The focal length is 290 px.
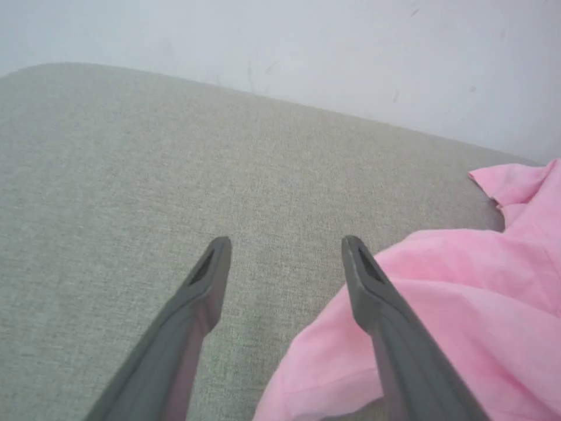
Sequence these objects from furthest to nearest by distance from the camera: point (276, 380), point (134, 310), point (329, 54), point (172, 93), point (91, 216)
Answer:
point (329, 54) → point (172, 93) → point (91, 216) → point (134, 310) → point (276, 380)

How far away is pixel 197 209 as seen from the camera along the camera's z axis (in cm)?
21.0

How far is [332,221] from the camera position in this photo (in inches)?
8.57

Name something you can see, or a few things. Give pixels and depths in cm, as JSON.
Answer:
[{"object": "garment", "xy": [509, 304], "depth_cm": 14.8}]

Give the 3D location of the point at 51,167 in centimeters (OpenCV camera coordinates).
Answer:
(-17.4, -3.3, 22.3)

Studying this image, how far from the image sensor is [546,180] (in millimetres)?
238

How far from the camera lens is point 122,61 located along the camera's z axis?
51.9 centimetres

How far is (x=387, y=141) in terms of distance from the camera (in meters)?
0.336

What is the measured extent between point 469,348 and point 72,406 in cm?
19.2

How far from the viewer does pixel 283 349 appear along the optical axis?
6.17 inches

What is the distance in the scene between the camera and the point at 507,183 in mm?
274

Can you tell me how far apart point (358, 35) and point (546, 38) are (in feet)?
0.973

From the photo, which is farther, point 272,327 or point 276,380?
point 272,327

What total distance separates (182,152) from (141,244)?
0.098 metres

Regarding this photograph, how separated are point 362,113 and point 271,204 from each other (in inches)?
15.66

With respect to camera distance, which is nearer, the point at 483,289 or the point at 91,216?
the point at 483,289

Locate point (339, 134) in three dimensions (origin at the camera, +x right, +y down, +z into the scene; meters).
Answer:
(0.068, -0.088, 0.328)

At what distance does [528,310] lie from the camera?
150 millimetres
